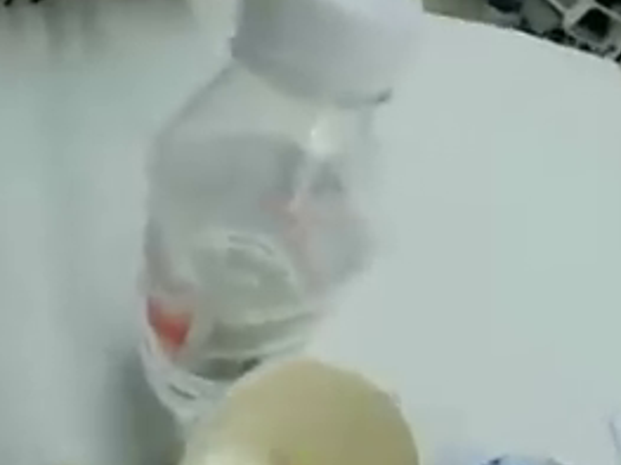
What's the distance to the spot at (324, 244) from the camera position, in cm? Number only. 10.9
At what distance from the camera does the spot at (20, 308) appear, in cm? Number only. 19.5
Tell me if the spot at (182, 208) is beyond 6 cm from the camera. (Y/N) Y
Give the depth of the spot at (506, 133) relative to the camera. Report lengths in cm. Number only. 42.1
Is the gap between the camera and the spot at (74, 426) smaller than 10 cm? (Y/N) N
